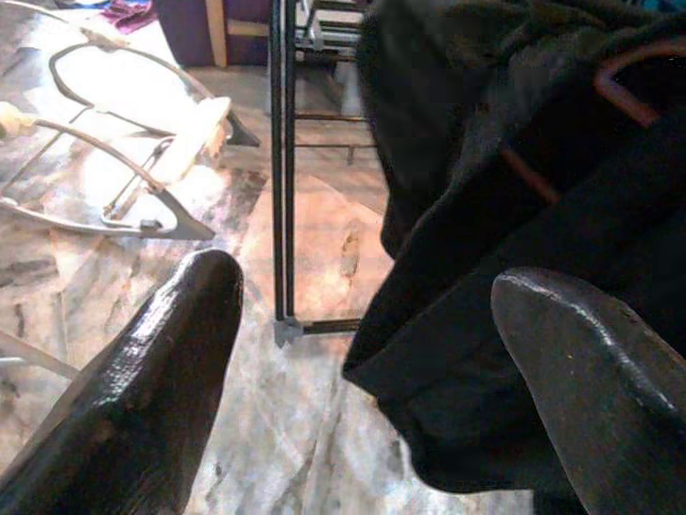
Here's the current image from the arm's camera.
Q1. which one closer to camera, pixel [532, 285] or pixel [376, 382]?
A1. pixel [532, 285]

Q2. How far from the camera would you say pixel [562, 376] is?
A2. approximately 7.7 centimetres

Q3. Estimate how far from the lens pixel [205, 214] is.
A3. approximately 104.3 centimetres

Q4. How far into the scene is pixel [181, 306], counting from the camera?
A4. approximately 7.1 centimetres

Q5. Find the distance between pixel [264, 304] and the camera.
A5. approximately 91.3 centimetres

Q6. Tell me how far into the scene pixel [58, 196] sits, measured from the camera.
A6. approximately 100.9 centimetres

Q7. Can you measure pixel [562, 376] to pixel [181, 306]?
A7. approximately 6.6 centimetres

